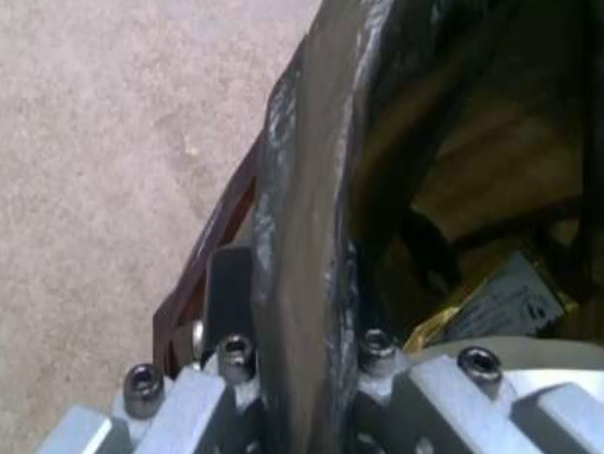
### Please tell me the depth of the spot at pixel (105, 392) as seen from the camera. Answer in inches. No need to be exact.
The depth is 15 in.

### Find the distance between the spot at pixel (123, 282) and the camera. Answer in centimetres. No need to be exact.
The camera is 44 cm from the spot at pixel (123, 282).

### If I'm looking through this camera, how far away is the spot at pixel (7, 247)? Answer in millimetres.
Estimated at 448 mm.

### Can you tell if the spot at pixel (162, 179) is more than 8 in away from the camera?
Yes.

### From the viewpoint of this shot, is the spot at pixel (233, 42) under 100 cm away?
Yes.

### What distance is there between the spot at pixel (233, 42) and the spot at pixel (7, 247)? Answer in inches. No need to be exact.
That's roughly 14 in.

